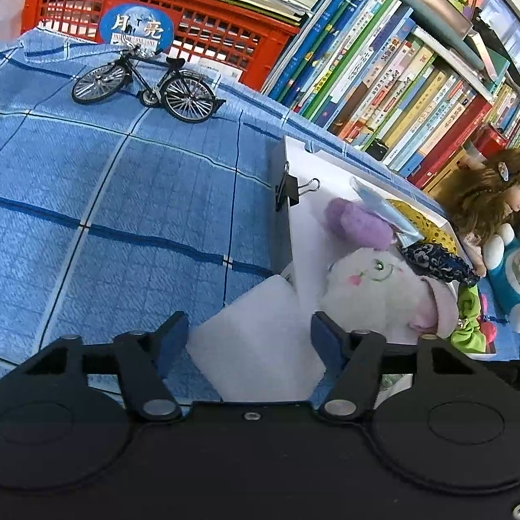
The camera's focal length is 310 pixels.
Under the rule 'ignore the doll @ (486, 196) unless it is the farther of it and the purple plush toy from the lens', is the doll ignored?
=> no
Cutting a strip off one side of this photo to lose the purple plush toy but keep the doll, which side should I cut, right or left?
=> left
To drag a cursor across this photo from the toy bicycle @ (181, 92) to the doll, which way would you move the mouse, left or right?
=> right
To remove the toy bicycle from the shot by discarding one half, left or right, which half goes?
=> left
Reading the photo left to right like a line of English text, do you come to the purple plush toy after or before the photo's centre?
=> after
